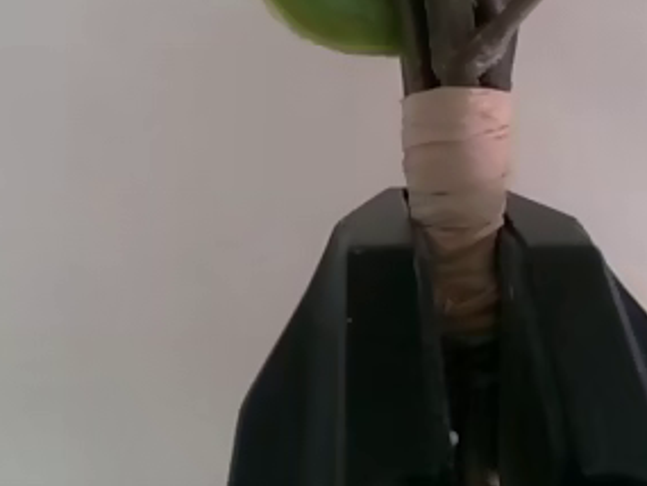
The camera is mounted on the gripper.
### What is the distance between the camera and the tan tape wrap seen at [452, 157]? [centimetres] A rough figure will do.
8 centimetres

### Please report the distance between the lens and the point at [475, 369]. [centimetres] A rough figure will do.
8 centimetres

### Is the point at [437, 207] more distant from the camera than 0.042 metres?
Yes

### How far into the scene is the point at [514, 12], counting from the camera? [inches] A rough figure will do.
3 inches

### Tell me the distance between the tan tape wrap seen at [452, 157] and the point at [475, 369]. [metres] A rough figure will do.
0.02 metres

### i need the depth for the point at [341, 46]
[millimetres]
91 millimetres

